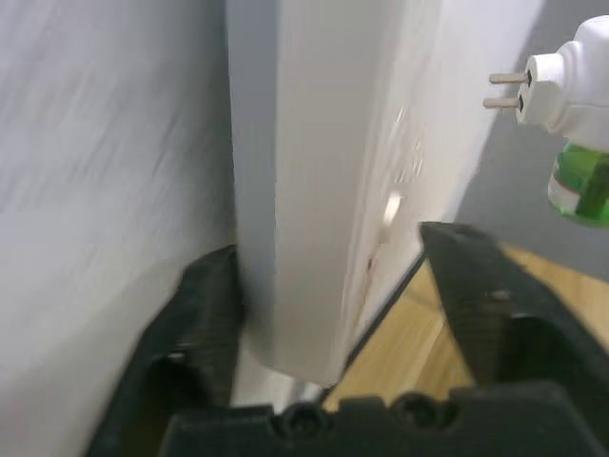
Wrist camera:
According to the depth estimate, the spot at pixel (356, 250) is 8 centimetres from the camera.
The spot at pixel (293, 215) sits 7 centimetres from the camera.
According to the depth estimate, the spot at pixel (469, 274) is 8 centimetres from the camera.
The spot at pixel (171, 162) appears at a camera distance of 8 centimetres.
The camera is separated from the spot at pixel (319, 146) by 7 centimetres.
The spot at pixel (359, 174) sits 7 centimetres from the camera.
